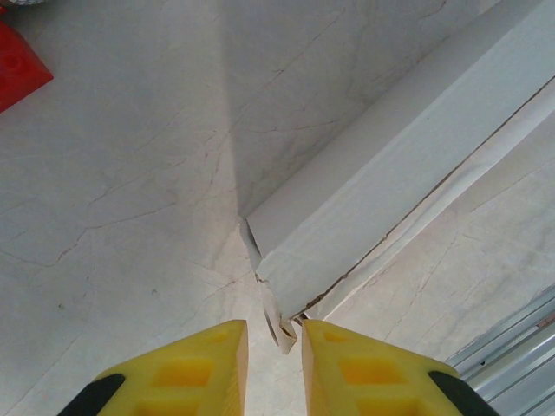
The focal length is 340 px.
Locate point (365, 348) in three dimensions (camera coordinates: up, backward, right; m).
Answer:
(-0.030, -0.072, 0.020)

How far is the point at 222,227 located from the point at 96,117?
0.352 feet

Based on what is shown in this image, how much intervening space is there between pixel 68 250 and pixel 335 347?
20.9 cm

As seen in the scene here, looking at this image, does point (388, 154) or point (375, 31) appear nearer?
point (388, 154)

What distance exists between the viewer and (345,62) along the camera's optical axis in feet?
0.77

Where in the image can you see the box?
(408, 165)

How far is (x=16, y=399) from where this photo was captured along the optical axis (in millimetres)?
227

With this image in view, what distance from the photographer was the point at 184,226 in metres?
0.23

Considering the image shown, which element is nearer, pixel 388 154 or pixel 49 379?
pixel 388 154

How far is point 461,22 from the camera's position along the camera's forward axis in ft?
0.79

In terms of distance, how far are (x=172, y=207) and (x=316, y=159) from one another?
102 mm

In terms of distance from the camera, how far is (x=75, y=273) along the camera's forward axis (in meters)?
0.22

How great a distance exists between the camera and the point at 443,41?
0.23 m

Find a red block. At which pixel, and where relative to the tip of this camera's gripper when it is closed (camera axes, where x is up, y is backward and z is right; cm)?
[17,66], offset (11.6, -9.7, -14.4)

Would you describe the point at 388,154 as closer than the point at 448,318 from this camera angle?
Yes

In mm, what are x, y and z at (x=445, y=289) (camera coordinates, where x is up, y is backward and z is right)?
(-62, -261, 133)

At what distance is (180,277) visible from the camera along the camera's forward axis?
23.4cm

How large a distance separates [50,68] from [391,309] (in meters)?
0.28

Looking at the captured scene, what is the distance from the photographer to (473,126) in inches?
4.97
